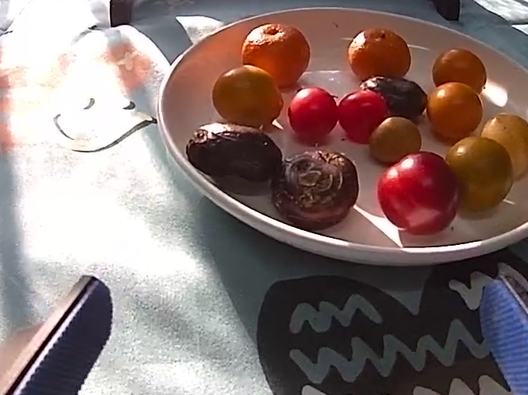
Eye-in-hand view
Input: After rotating the picture half a turn, is the red fruit at (314, 110) on the left or right of the red tomato at (417, 190)?
Output: Right
Input: A vertical line starts at the photo's centre and slides sideways. To reach a side edge without ever crossing the red tomato at (417, 190), which way should it slide, left or right?
Output: Left
